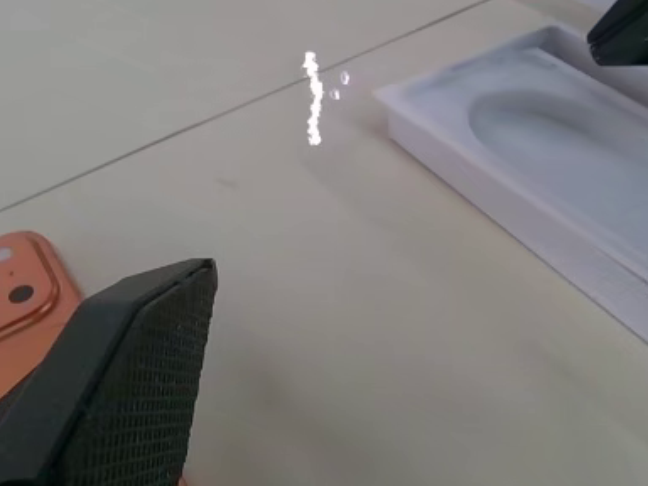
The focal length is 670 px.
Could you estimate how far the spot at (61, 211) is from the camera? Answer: Approximately 24.2 centimetres.
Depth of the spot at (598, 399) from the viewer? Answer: Approximately 16.9 centimetres.
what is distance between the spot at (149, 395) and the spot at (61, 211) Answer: Approximately 18.2 centimetres.
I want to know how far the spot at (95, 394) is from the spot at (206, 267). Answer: Approximately 3.6 centimetres.
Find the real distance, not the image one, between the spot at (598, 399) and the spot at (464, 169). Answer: Approximately 9.5 centimetres.
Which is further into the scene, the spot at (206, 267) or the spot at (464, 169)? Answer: The spot at (464, 169).
